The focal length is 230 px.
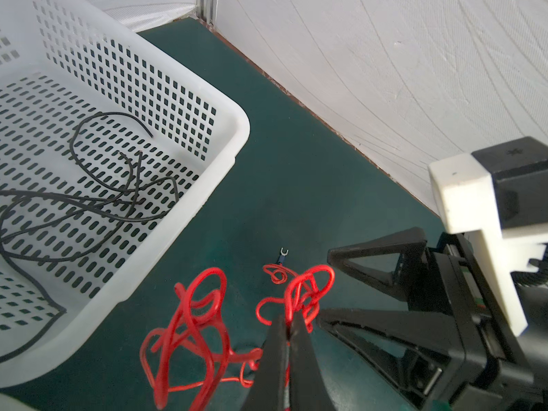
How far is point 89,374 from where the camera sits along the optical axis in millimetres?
220

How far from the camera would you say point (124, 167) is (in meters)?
0.299

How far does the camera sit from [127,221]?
0.265 metres

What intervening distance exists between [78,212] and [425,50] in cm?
50.1

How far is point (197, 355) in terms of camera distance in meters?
0.246

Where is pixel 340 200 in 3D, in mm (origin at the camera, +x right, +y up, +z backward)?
(111, 9, -377)

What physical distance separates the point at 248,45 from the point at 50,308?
54.0 cm

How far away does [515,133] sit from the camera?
0.327m

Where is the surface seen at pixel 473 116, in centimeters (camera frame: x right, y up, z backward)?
(31.7, 13.3, -34.5)

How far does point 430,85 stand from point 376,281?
0.334 meters

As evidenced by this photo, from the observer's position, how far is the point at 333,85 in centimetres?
45.3

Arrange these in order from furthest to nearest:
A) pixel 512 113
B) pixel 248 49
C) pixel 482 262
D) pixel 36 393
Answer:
pixel 248 49
pixel 512 113
pixel 36 393
pixel 482 262

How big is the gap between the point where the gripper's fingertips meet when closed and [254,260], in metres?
0.208

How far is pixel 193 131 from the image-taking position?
0.990ft

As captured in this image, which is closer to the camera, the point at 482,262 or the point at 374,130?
the point at 482,262

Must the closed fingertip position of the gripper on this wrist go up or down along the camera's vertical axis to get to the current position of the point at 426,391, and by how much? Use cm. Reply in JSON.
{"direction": "down", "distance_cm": 4.7}

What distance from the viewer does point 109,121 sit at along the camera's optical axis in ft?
1.050

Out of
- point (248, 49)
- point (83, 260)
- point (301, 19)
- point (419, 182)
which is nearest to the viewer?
point (83, 260)

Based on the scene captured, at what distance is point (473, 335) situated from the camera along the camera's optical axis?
115 millimetres

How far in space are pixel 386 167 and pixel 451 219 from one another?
0.430 meters

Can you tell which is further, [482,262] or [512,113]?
[512,113]

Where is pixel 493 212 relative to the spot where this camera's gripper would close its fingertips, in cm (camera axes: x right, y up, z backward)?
(9.6, 4.5, -0.4)

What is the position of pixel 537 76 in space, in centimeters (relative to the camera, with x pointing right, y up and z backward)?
(34.6, 15.8, -27.9)

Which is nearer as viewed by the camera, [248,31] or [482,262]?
[482,262]

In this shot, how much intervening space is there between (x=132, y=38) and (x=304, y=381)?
333 mm

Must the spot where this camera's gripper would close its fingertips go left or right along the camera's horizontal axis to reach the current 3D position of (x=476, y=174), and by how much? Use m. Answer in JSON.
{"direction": "right", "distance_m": 0.087}

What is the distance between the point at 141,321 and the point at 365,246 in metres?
0.231
